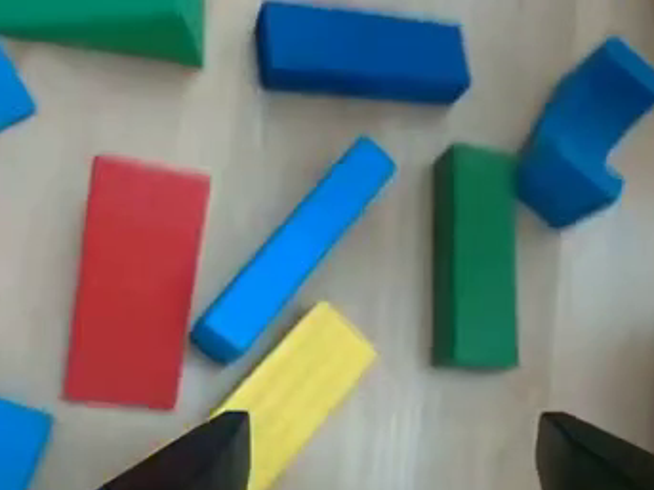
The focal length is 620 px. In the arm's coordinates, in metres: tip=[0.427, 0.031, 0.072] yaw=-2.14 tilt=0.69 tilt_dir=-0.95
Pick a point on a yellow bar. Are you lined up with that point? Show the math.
Yellow bar: pixel (300, 395)
Spot straight below the gripper: (308, 453)
Gap right in the image ≈ -0.003 m
Gap up in the image ≈ 0.014 m
Image right, in the arm's axes = (cos(yaw), sin(yaw)) = (cos(-2.14), sin(-2.14)) = (-0.539, -0.842)
Image up, in the arm's axes = (-sin(yaw), cos(yaw)) = (0.842, -0.539)
Move = gap right * image right + gap up * image up = -0.003 * (-0.539, -0.842) + 0.014 * (0.842, -0.539) = (0.013, -0.005) m
Target = tip + move = (0.427, 0.031) + (0.013, -0.005) = (0.440, 0.026) m
Length of the move = sqrt(0.013^2 + (-0.005)^2) = 0.014 m
Lined up (within 0.02 m)? 0.014 < 0.02, so yes
